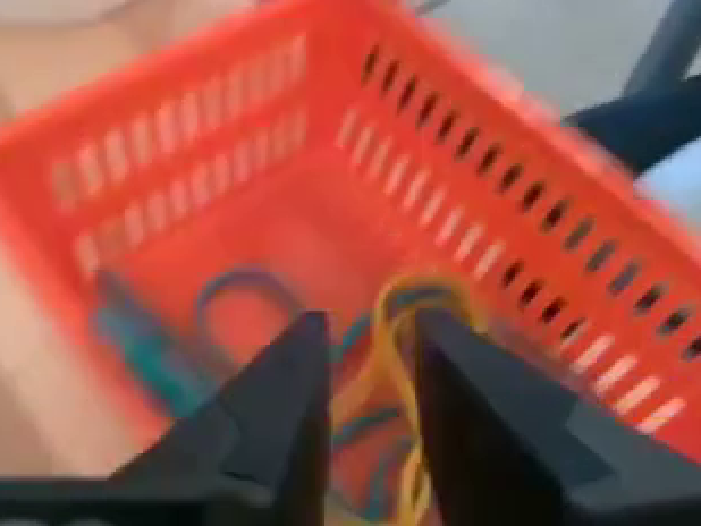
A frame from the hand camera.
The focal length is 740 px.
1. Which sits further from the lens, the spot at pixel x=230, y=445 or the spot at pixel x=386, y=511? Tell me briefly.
The spot at pixel x=386, y=511, it's more distant.
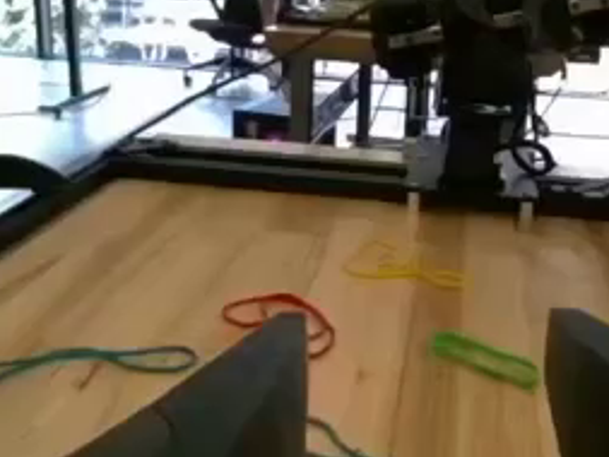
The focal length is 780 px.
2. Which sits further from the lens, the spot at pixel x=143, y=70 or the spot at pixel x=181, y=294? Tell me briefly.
The spot at pixel x=143, y=70, it's more distant.
